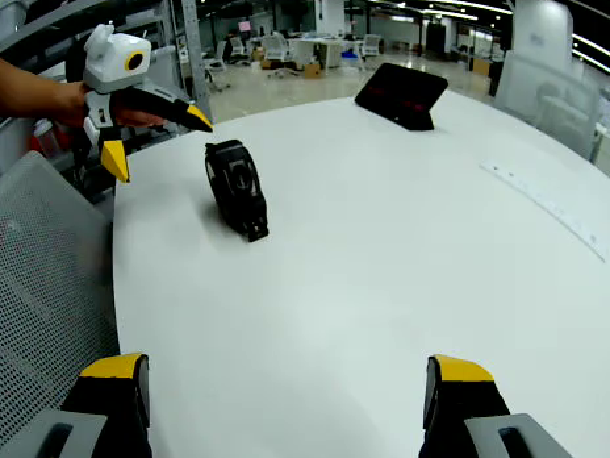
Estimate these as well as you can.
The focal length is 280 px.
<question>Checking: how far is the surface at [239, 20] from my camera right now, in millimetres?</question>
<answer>4364 mm</answer>
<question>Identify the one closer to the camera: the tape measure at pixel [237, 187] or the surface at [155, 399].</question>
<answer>the surface at [155, 399]</answer>
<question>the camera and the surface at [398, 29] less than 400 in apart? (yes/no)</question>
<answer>yes</answer>
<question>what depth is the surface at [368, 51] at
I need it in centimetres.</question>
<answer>415.7 cm</answer>
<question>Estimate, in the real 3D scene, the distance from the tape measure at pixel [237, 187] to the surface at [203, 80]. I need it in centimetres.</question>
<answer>79.6 cm</answer>
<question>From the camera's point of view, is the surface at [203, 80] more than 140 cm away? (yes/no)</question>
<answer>no</answer>
